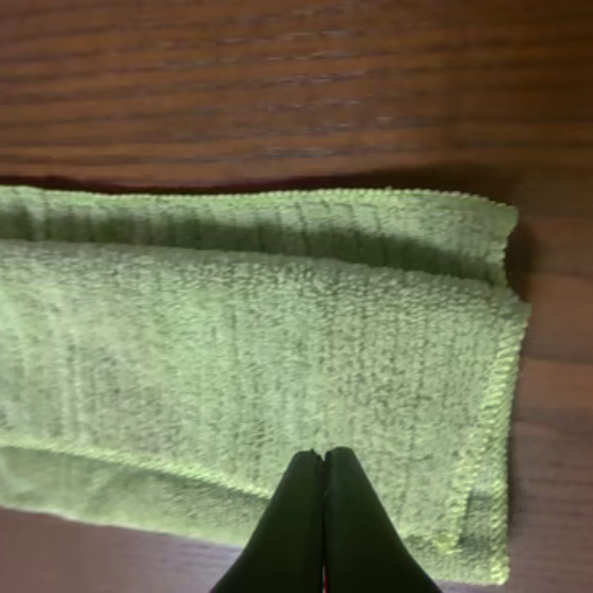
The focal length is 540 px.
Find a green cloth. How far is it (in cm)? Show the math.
Position in the image: (81, 354)
Opposite edges: (139, 527), (165, 197)
Size in the image = sqrt((165 - 139)**2 + (527 - 197)**2) = 331 px
Physical size ~ 11.2 cm
Depth = focal length * physical size / size in the image = 540 * 11.2 / 331 = 18.3 cm
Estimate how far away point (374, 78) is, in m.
0.146
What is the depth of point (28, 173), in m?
0.179
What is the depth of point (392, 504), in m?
0.155
